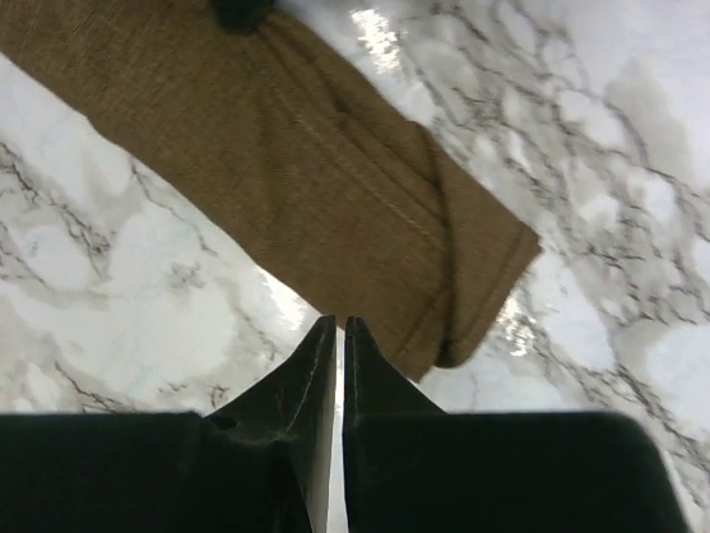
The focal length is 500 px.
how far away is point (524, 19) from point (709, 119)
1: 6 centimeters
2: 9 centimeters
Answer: 2
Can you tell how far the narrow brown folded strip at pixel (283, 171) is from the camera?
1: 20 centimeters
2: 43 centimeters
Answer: 1
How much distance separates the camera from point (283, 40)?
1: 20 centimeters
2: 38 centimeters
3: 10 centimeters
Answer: 1
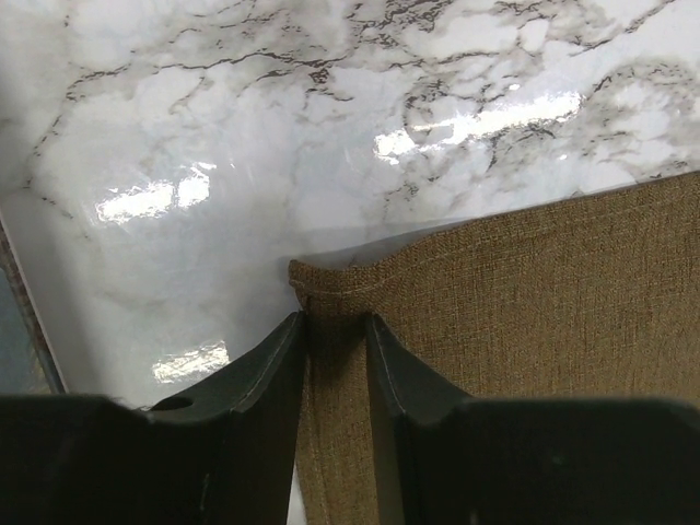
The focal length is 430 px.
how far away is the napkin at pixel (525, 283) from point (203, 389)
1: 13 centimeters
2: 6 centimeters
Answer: 1
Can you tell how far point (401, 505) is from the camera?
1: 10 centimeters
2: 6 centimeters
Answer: 2
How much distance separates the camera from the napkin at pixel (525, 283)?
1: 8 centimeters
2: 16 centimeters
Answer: 2
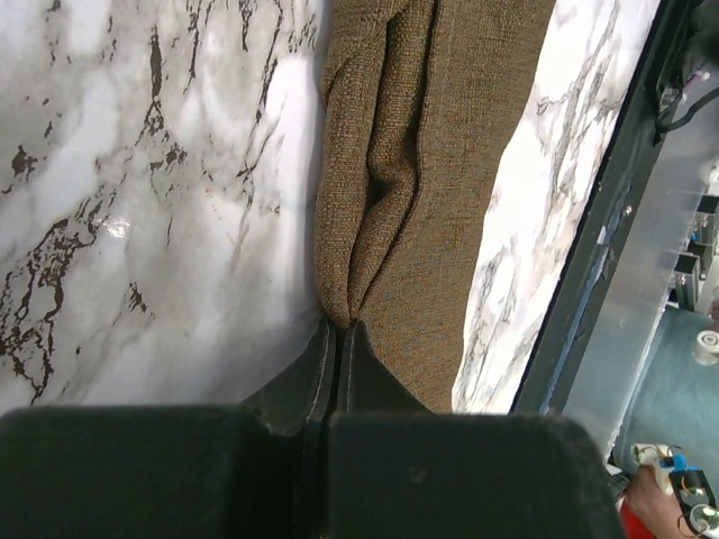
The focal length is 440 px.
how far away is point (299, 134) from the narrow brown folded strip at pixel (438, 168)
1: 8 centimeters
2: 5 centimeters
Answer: 2
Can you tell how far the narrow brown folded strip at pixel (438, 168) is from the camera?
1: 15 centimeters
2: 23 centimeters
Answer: 1
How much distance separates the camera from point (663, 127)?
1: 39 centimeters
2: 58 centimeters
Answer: 1
